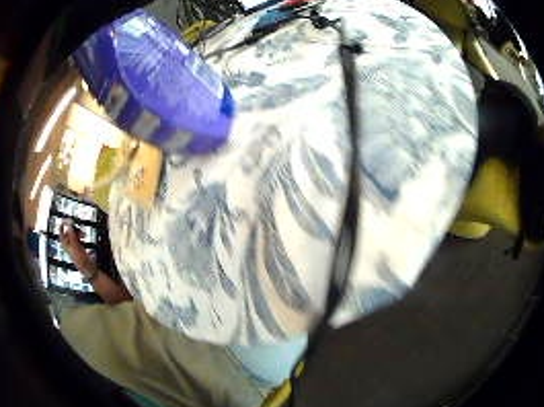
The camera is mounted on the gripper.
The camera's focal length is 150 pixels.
The image puts point x=193, y=247 at a depth of 11.0 centimetres.
Point x=177, y=245 and point x=366, y=212 are 13.9 centimetres apart.
The depth of point x=177, y=245 is 11.9 centimetres.
distance from point x=362, y=142 to point x=193, y=247 is roughly 13.3 centimetres
Point x=366, y=212 is at a depth of 6.5 centimetres.
